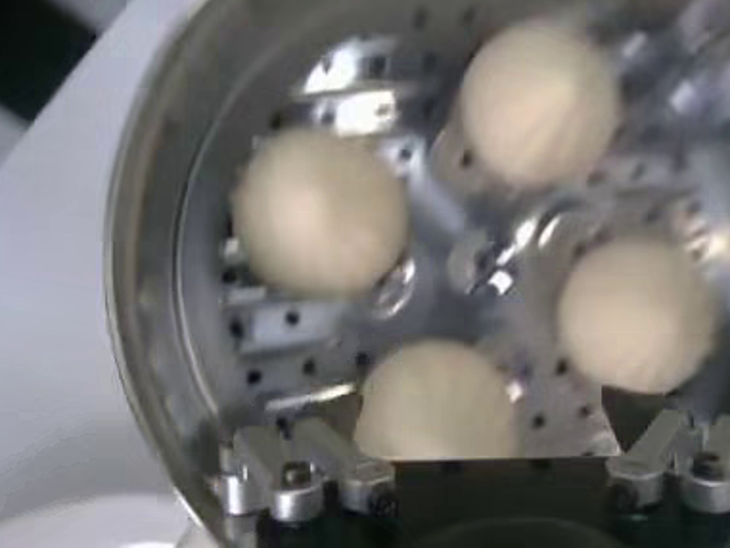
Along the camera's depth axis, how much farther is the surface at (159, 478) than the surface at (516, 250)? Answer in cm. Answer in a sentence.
Depth difference is 13.5 cm.
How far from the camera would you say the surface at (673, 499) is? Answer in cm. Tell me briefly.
Roughly 14.2 cm from the viewpoint.
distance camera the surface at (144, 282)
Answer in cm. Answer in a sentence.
It's about 24.5 cm away.
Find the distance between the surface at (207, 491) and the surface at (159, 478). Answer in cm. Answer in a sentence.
That's roughly 20.4 cm.
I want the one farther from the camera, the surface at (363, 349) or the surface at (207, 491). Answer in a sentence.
The more distant is the surface at (363, 349).
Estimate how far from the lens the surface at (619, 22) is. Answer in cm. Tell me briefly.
Looks like 27.7 cm.
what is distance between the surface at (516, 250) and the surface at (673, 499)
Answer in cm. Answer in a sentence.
They're about 17.4 cm apart.
